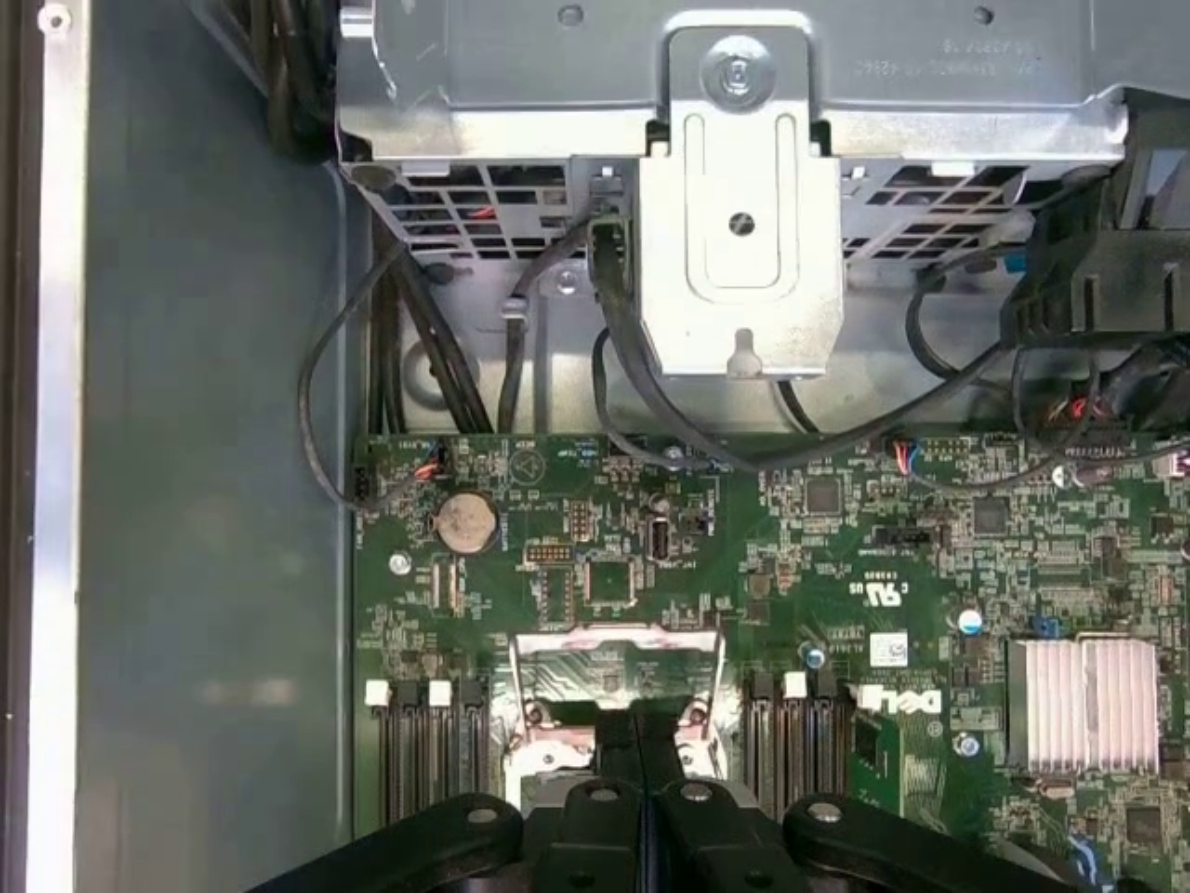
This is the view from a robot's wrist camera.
8 cm wide hole, the finned silver heatsink pass or not
Yes.
How far back from the lens is the finned silver heatsink?
24.4 cm.
How far is the green circuit board from me, looking through this camera?
25.5 cm.
